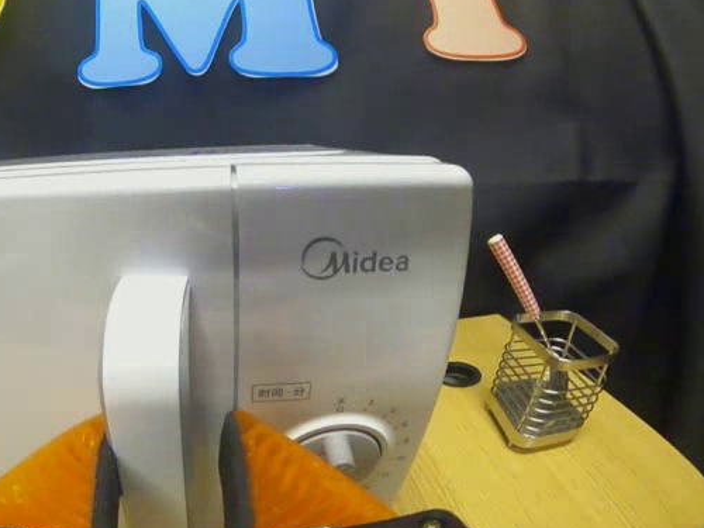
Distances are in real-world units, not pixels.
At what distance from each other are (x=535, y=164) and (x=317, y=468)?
606mm

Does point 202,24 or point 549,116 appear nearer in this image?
point 202,24

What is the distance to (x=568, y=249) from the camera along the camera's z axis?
63.5cm

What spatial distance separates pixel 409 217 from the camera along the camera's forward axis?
0.130 m

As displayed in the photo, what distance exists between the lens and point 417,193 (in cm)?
12.9

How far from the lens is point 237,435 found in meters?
0.119

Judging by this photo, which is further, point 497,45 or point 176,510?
point 497,45

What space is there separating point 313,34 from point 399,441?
1.800 ft

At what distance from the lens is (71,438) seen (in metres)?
0.100

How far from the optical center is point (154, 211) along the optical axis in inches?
4.23

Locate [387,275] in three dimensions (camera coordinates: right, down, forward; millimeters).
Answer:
(11, 4, 133)

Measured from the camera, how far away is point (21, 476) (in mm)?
77

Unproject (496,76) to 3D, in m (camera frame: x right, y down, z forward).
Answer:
(0.226, -0.282, 0.582)

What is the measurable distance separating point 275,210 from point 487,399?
366 millimetres

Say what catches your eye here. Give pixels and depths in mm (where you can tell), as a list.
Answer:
- wire mesh holder [551,382]
- control knob [344,445]: 142 mm

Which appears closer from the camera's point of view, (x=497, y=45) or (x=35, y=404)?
(x=35, y=404)

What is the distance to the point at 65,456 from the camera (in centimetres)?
9.1

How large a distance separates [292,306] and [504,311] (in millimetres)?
580
